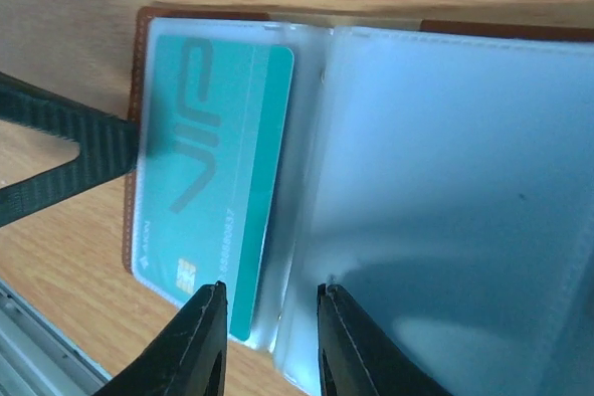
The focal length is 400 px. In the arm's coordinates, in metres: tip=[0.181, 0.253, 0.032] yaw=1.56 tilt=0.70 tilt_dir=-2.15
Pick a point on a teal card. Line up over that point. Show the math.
Teal card: at (215, 97)
Going straight down, the gripper lands at: (298, 288)
Gap right in the picture ≈ -0.028 m
Gap up in the picture ≈ 0.051 m
Picture right, in the arm's axes = (cos(yaw), sin(yaw)) = (cos(1.56), sin(1.56)) = (0.011, 1.000)
Picture up, in the arm's axes = (-sin(yaw), cos(yaw)) = (-1.000, 0.011)
Move = gap right × picture right + gap up × picture up = -0.028 × (0.011, 1.000) + 0.051 × (-1.000, 0.011) = (-0.051, -0.027) m
Goal = tip + move = (0.181, 0.253) + (-0.051, -0.027) = (0.130, 0.226) m
Length of the move = √((-0.051)² + (-0.027)²) = 0.058 m
Lined up before the move (within 0.02 m)? 0.058 ≥ 0.02, so no
